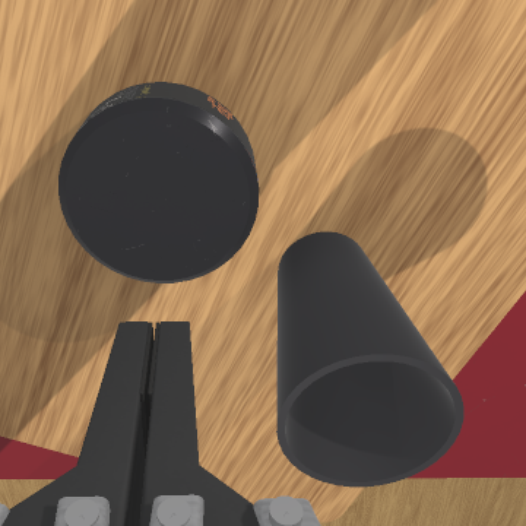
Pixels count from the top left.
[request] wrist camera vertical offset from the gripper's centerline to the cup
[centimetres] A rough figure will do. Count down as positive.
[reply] 9
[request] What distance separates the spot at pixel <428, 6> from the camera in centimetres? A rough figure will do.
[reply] 23
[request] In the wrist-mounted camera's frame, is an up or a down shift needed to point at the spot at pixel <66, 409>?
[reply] down
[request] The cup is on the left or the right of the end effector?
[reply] right
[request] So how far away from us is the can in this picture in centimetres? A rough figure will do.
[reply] 23
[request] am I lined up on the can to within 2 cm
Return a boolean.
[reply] True
